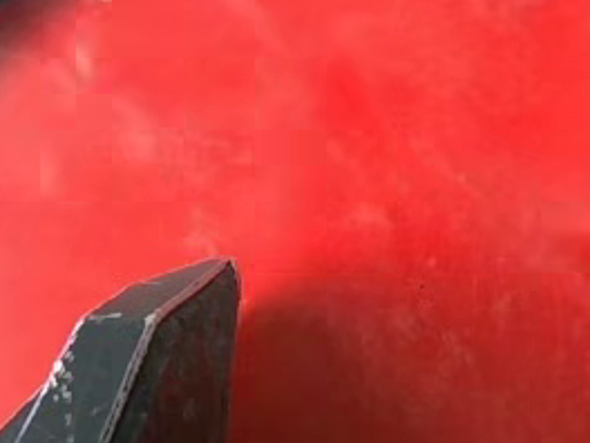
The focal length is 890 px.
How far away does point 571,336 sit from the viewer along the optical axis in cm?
10.6

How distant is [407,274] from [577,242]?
0.075 feet

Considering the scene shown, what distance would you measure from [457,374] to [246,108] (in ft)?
0.171

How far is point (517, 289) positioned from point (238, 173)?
0.043m

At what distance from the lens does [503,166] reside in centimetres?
12.1

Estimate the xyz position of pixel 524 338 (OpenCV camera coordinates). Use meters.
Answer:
(0.029, 0.015, 0.107)

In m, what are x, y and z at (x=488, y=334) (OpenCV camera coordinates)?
(0.024, 0.014, 0.108)

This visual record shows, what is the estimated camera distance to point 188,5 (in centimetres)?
14.7

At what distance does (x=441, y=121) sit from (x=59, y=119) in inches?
2.27

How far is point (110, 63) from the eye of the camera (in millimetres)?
142

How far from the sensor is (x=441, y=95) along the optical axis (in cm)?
13.0

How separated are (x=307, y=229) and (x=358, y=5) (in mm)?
43

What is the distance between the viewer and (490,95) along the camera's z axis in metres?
0.129

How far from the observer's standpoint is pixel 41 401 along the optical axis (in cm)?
7.0

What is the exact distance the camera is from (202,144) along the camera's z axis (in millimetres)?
131

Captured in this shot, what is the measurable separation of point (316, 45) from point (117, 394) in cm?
8.3

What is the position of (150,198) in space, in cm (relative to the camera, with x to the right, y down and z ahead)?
(-2.0, -0.3, 12.8)

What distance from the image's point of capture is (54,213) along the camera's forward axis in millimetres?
128
